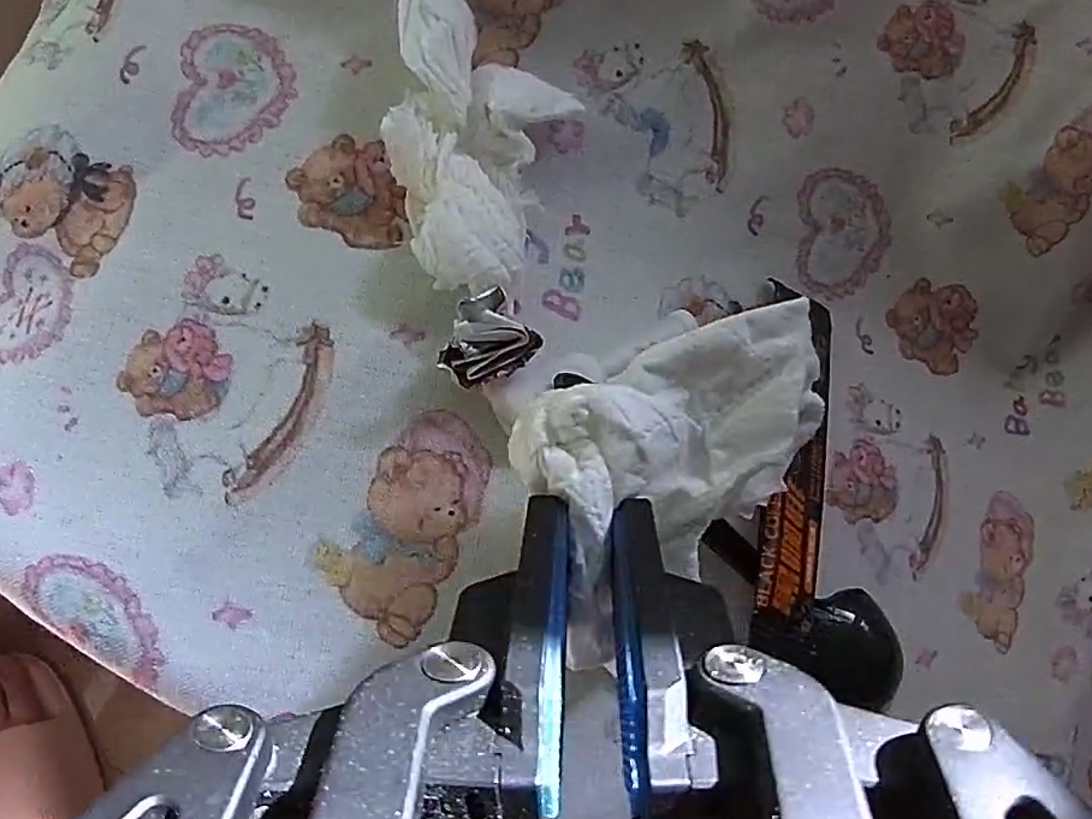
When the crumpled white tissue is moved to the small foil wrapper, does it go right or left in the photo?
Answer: left
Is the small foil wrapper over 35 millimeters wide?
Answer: no
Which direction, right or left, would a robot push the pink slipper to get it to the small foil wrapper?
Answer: right
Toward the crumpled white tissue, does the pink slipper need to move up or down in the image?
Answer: up
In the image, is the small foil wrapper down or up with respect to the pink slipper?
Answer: up
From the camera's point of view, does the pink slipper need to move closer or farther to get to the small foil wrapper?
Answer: closer
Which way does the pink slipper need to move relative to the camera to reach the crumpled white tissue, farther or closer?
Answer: closer
